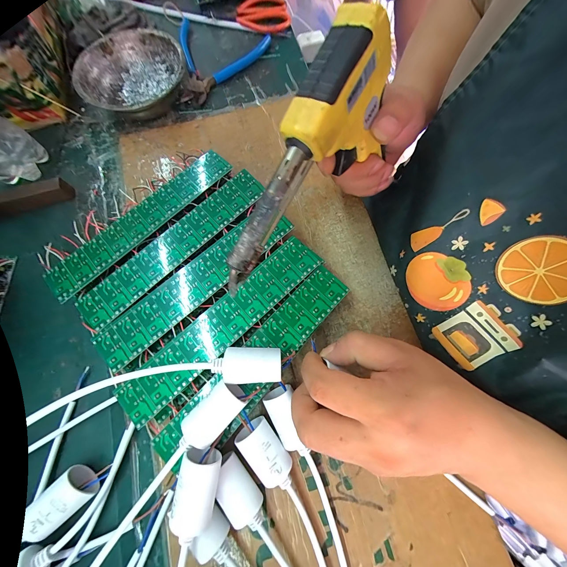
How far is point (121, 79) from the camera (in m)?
0.287
